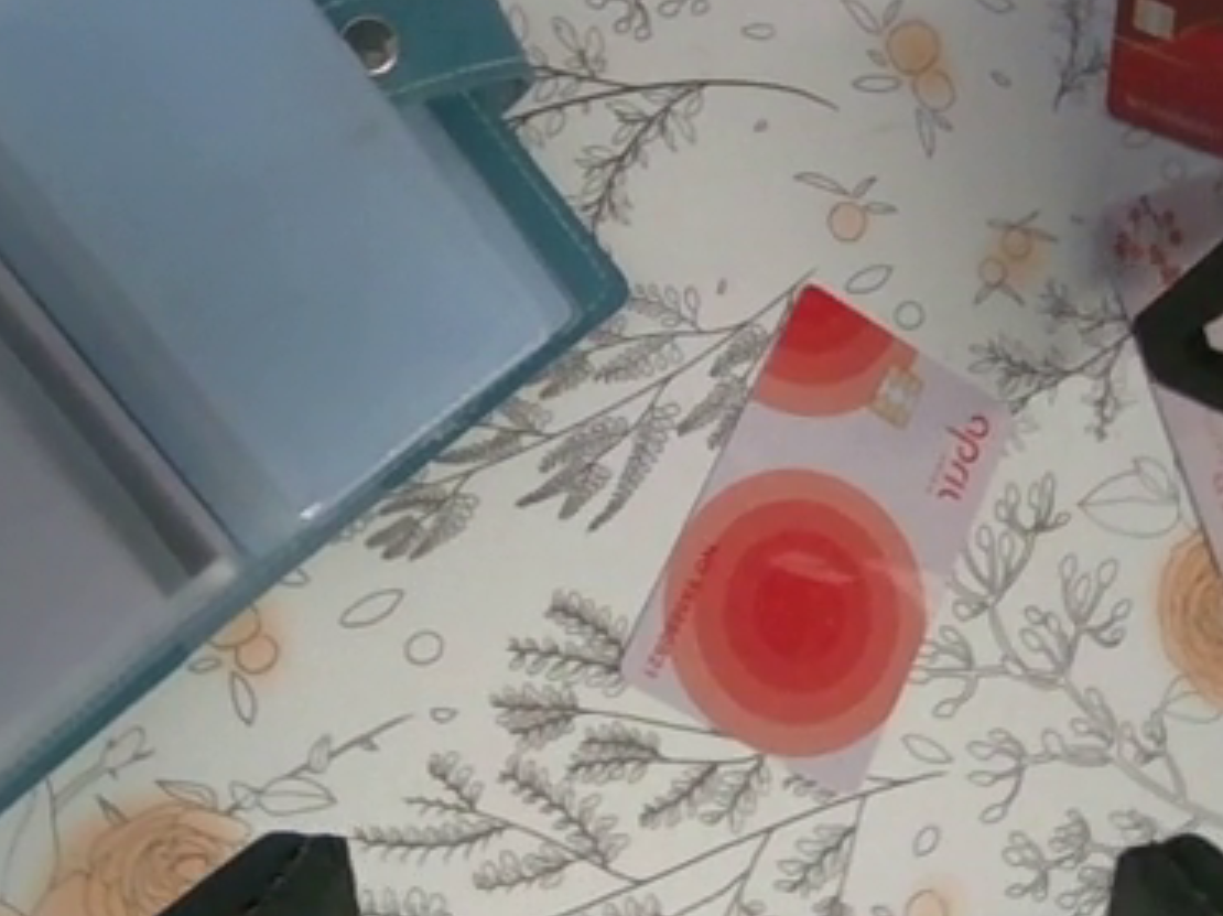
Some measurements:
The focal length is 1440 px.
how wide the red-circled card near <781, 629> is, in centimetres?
around 5.0 cm
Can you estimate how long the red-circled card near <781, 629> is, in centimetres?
around 8.3 cm
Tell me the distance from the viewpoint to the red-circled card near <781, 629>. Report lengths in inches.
around 10.7 in
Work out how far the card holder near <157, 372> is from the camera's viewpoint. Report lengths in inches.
around 8.9 in
